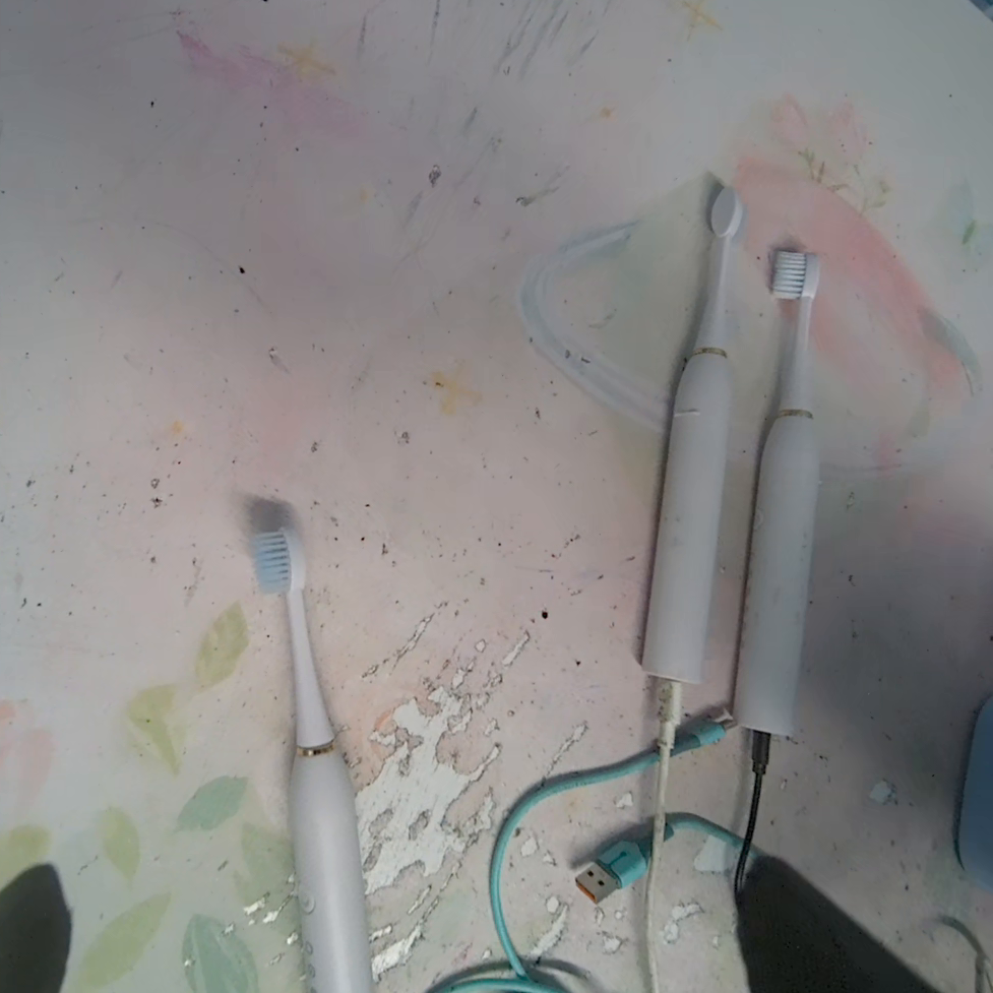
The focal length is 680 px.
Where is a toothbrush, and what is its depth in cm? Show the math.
Position in the image: (786, 480)
Endpoints: (762, 748), (807, 254)
Size in the image = sqrt((807 - 762)^2 + (748 - 254)^2) = 496 px
True size: about 21.9 cm
Distance from the camera = focal length * true size / size in the image = 680 * 21.9 / 496 = 30.0 cm
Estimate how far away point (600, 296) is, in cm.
30.7
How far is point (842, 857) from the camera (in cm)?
32.9
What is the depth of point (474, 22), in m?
0.297
